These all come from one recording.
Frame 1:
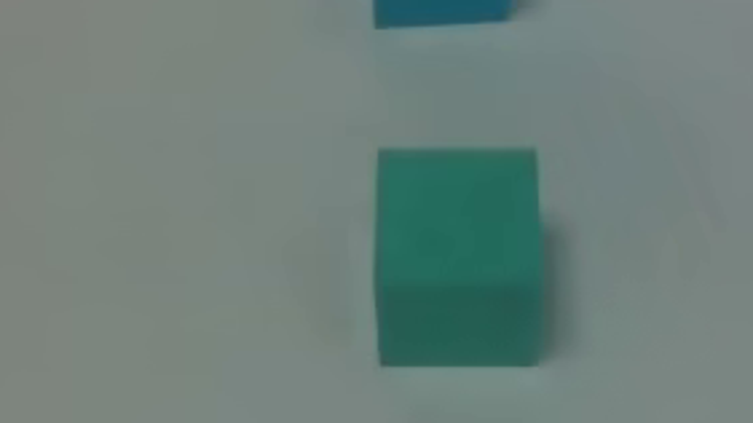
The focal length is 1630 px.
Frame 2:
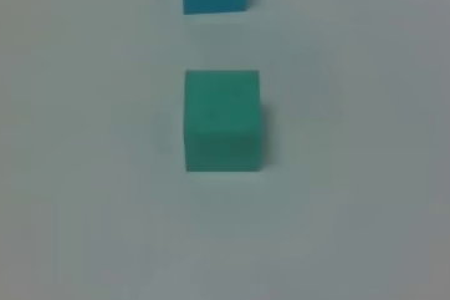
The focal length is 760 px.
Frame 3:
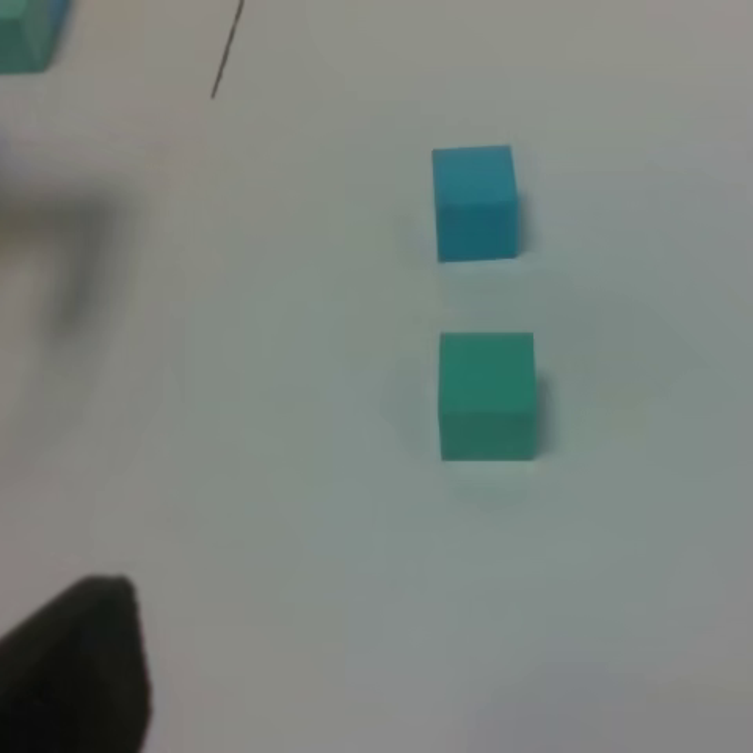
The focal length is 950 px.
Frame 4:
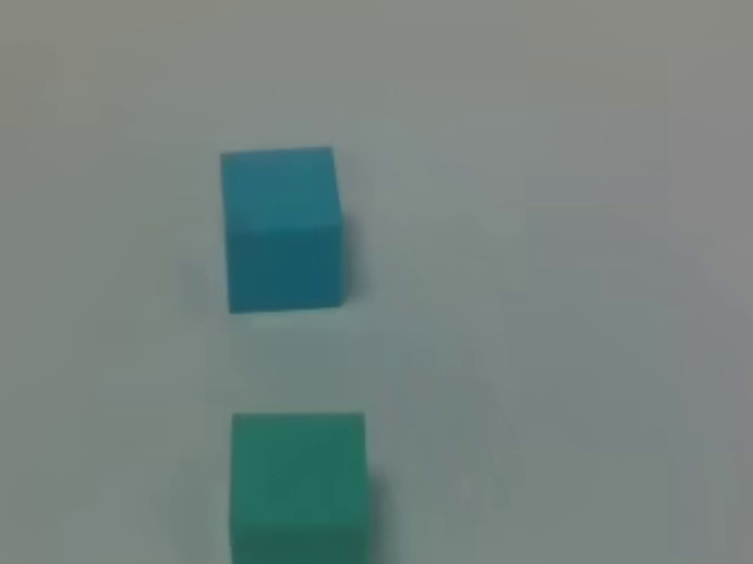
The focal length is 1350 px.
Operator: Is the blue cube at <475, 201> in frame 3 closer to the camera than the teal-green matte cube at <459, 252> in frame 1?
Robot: No.
